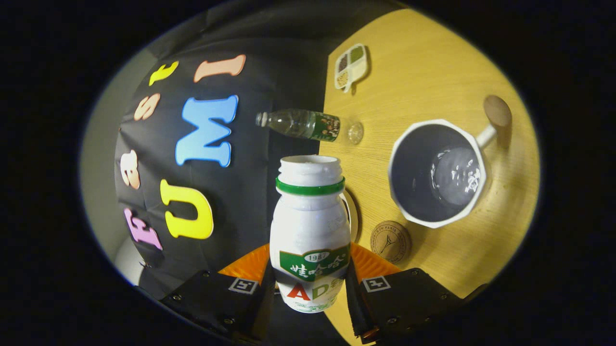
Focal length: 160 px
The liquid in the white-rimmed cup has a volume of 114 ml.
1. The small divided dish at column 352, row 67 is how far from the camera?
318 millimeters.
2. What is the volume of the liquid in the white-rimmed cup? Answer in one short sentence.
The liquid in the cup has a volume of 114 ml.
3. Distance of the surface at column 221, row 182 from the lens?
559 millimeters.
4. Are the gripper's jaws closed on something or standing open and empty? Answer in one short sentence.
The gripper is closed around an object.
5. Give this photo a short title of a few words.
Robot gripper at a wooden tabletop
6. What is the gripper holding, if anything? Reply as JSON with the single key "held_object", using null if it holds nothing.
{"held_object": "white bottle with a green label"}
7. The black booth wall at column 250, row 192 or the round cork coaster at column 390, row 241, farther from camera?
The black booth wall.
